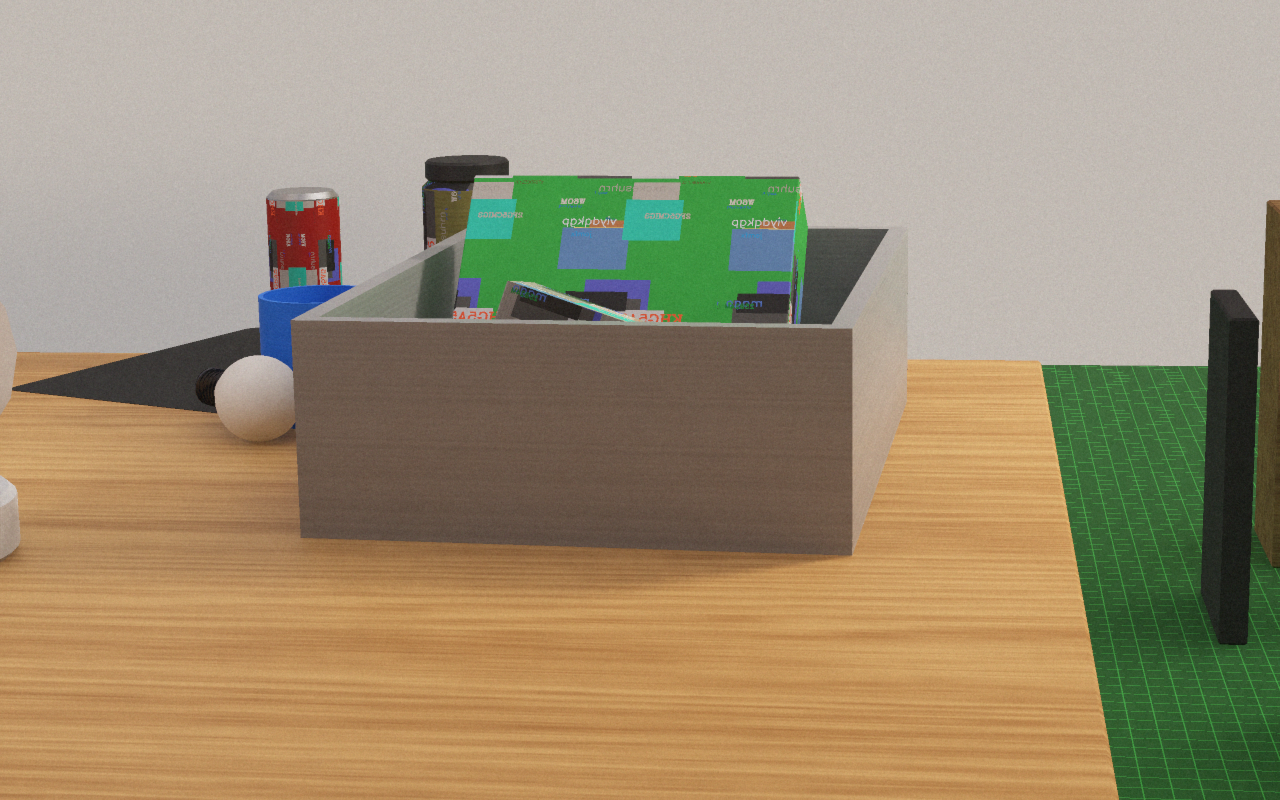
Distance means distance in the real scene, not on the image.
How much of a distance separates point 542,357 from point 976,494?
0.28m

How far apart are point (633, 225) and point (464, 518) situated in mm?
271

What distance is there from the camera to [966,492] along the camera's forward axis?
1.36 meters

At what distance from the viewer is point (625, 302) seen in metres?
1.43

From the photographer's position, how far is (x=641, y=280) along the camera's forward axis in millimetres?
1439

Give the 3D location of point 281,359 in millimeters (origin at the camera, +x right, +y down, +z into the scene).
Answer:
(-236, -27, 1558)

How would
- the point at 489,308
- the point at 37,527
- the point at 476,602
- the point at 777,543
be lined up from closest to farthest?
the point at 476,602, the point at 777,543, the point at 37,527, the point at 489,308

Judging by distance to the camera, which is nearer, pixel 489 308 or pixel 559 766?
pixel 559 766

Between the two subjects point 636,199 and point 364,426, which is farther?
point 636,199

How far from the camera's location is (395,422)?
1.26m

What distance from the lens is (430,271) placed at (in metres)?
1.49

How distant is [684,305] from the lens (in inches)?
56.13

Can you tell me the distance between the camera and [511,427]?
1253mm

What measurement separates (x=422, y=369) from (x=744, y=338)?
173 millimetres

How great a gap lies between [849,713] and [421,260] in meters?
0.57

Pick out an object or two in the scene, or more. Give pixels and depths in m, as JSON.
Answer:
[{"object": "bulb", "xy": [251, 397], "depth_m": 1.498}]

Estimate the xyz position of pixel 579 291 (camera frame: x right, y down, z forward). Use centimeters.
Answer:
(-3.7, -6.6, 144.2)

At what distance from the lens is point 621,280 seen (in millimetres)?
1441
